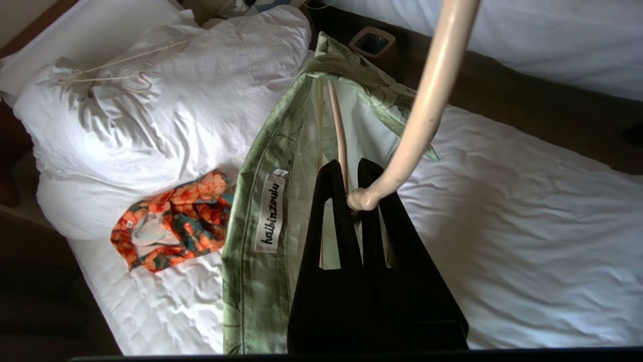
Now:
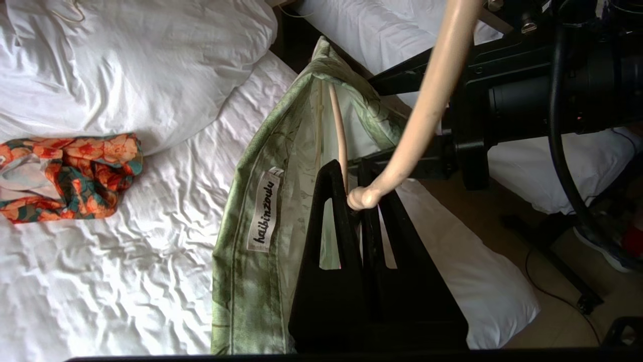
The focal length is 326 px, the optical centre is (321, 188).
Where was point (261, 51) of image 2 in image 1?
[302, 52]
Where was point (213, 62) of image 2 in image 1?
[263, 80]
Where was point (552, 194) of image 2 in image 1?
out of view
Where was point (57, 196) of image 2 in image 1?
[177, 241]
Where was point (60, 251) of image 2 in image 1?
[194, 287]
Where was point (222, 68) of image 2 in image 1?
[273, 82]
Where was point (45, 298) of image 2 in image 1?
[195, 329]
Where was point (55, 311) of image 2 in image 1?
[206, 338]
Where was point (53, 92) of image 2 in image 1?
[148, 156]
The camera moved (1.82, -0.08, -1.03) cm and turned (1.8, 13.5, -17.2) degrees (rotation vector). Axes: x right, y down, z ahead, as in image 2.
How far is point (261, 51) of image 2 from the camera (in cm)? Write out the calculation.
Match in image 1: (302, 52)
Lens distortion: small
With the camera's turn undone = (302, 52) rotated by (-1.8, -13.5, 17.2) degrees = (265, 49)
Shift in x = 265 - 261 = 4 px, too small to triangulate
Depth by eye: about 118.9 cm
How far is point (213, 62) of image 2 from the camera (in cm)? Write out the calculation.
Match in image 1: (263, 80)
Lens distortion: small
With the camera's turn undone = (263, 80) rotated by (-1.8, -13.5, 17.2) degrees = (217, 60)
Shift in x = 217 - 213 = 4 px, too small to triangulate
Depth by eye: about 102.1 cm
